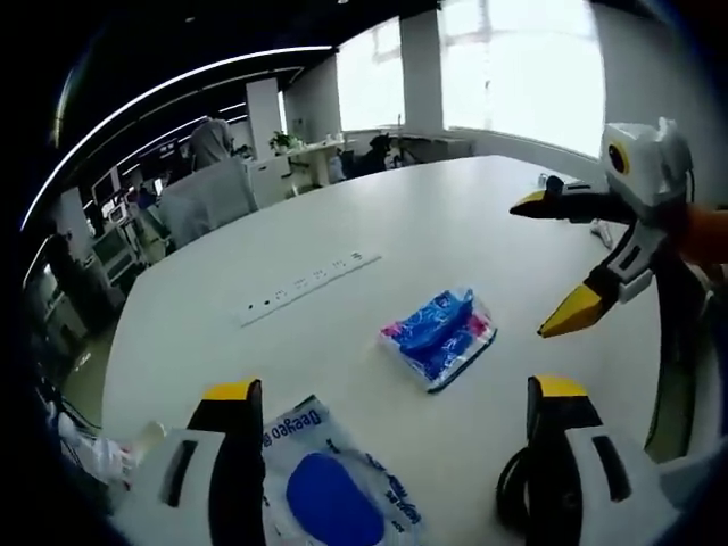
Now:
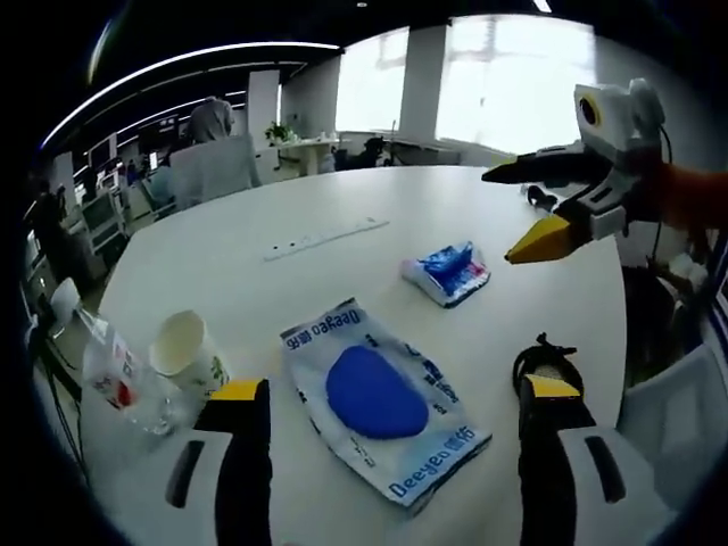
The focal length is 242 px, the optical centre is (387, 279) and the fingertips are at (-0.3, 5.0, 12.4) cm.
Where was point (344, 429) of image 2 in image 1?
[302, 533]
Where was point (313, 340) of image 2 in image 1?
[273, 444]
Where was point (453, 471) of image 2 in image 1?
out of view
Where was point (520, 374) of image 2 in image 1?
[506, 486]
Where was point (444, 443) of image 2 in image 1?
out of view
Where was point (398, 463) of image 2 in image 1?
out of view
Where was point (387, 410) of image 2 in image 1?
[341, 524]
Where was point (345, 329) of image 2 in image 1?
[305, 432]
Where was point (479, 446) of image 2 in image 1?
out of view
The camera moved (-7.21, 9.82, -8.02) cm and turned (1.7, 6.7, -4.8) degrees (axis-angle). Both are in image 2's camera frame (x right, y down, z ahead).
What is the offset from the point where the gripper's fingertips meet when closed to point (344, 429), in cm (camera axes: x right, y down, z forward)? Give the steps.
Match in image 1: (302, 533)
Lens distortion: too large to triangulate
Depth by eye ~ 17.7 cm
Right of the camera ~ -3.8 cm
Down from the camera ~ 12.9 cm
From the fingertips = (right, down, depth) - fingertips = (-3.8, 12.9, 17.7) - (-0.3, 5.0, 12.4) = (-3.5, 7.9, 5.3) cm
Between the fingers? no
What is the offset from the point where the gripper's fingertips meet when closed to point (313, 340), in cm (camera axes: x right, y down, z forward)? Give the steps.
Match in image 1: (273, 444)
Lens distortion: too large to triangulate
Depth by eye ~ 24.7 cm
Right of the camera ~ -8.1 cm
Down from the camera ~ 6.6 cm
From the fingertips = (right, down, depth) - fingertips = (-8.1, 6.6, 24.7) - (-0.3, 5.0, 12.4) = (-7.8, 1.6, 12.3) cm
Between the fingers? no
